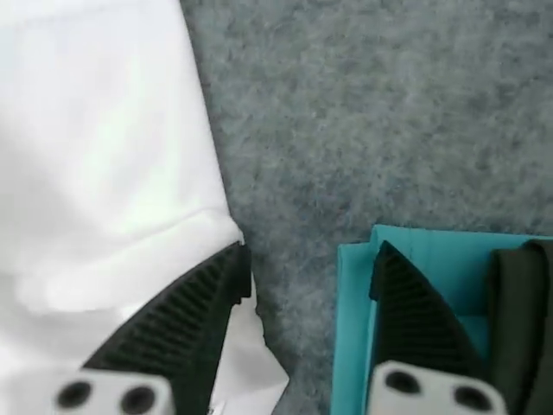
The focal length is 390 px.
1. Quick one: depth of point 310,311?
approximately 5.3 inches
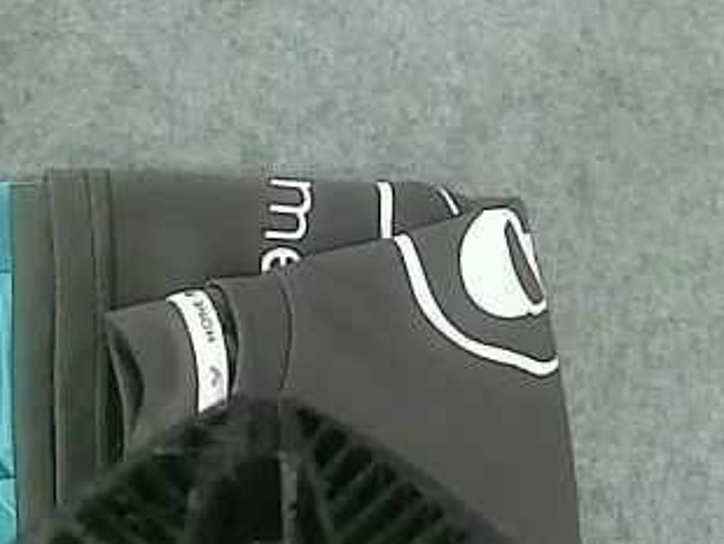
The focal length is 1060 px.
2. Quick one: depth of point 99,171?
approximately 12.0 inches
